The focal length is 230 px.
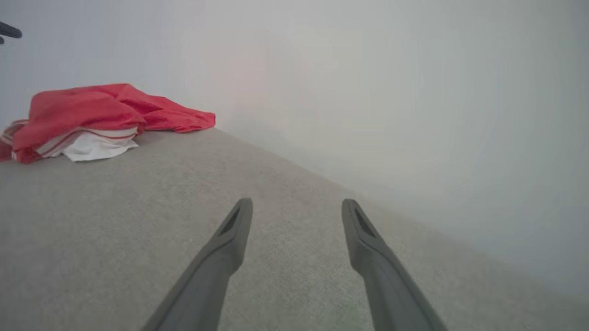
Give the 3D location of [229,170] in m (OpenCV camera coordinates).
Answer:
(-0.088, -0.016, 0.300)

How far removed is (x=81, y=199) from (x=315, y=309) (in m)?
0.263

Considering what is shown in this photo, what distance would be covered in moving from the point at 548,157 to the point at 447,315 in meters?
0.276

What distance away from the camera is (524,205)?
1.016 ft

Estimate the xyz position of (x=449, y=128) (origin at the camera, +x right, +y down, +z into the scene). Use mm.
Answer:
(228, -80, 333)

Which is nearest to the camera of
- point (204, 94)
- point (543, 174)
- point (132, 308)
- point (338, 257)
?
point (132, 308)

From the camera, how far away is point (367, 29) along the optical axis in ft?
1.129

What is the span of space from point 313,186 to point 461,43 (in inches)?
10.44

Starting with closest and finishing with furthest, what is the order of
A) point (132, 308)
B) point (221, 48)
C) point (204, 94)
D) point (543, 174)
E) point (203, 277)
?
1. point (203, 277)
2. point (132, 308)
3. point (543, 174)
4. point (221, 48)
5. point (204, 94)

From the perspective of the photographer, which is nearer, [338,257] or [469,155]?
[338,257]

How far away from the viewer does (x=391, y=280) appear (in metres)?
0.067

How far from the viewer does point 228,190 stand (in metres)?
0.258

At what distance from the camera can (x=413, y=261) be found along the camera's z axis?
19.4 cm

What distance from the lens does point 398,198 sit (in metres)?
0.428

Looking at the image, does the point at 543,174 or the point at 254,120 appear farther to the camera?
the point at 254,120

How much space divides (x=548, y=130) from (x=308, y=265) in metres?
0.337

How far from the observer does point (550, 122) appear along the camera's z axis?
0.260 meters

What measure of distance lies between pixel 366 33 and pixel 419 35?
0.078 meters

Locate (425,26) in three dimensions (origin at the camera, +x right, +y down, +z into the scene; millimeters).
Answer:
(176, -210, 299)

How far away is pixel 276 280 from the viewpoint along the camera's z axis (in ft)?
0.546

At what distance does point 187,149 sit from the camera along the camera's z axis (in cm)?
34.9

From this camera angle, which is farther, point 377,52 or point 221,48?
point 221,48
